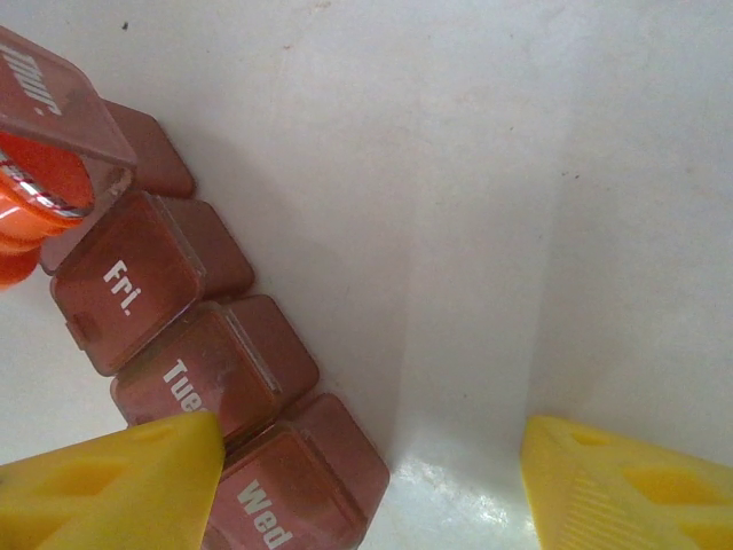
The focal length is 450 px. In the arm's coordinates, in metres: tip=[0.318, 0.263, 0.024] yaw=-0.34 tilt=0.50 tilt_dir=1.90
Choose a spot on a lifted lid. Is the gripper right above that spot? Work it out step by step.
Lifted lid: pixel (52, 109)
Spot straight below the gripper: (387, 414)
Error right in the picture ≈ -0.056 m
Error up in the picture ≈ 0.065 m
Picture right, in the arm's axes = (cos(yaw), sin(yaw)) = (cos(-0.34), sin(-0.34)) = (0.943, -0.333)
Picture up, in the arm's axes = (-sin(yaw), cos(yaw)) = (0.333, 0.943)
Move = error right * picture right + error up * picture up = -0.056 * (0.943, -0.333) + 0.065 * (0.333, 0.943) = (-0.031, 0.080) m
Goal = tip + move = (0.318, 0.263) + (-0.031, 0.080) = (0.287, 0.343) m
Length of the move = sqrt((-0.031)^2 + 0.080^2) = 0.086 m
Lined up (within 0.02 m)? 0.086 >= 0.02, so no
